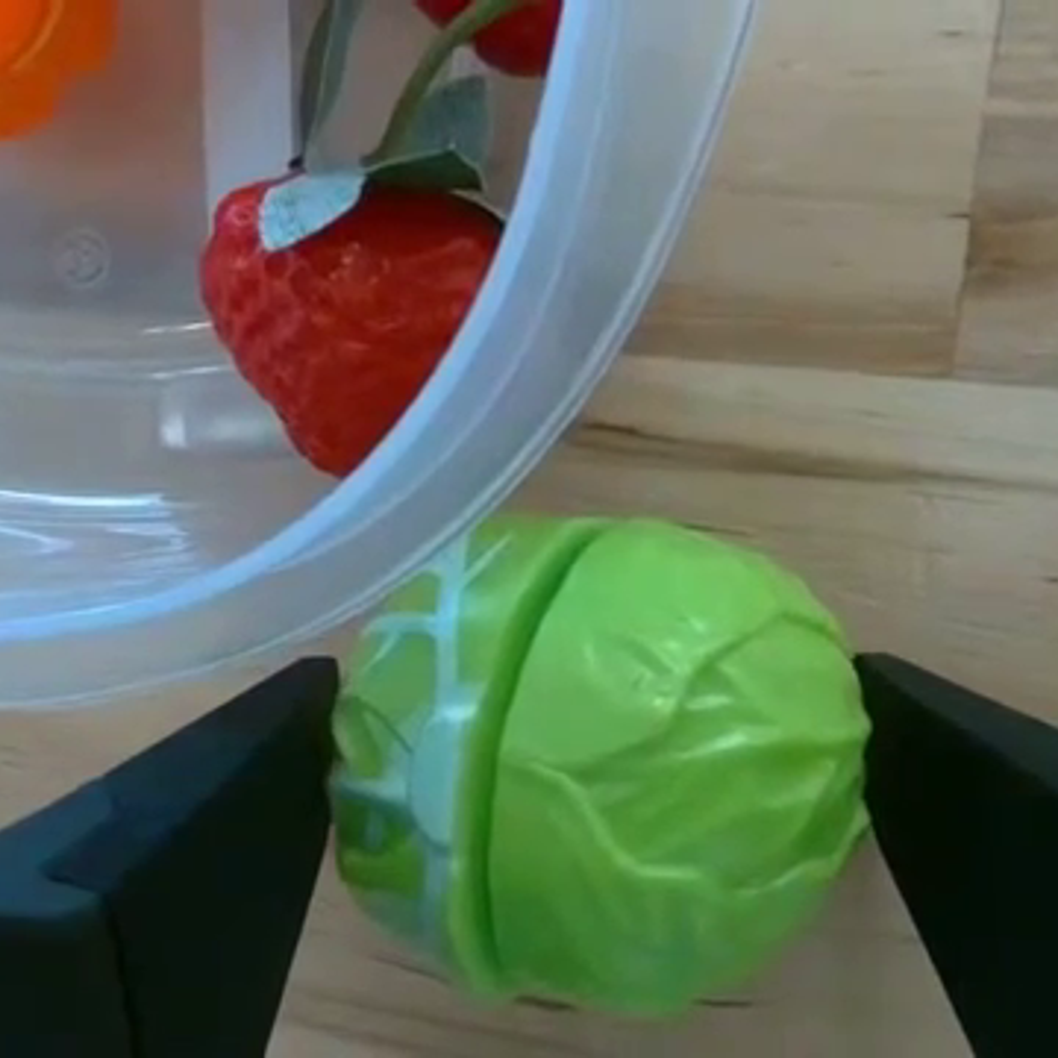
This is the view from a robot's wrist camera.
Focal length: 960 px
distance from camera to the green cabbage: 8.2 centimeters
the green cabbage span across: 5.0 centimeters
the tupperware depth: 13.8 centimeters
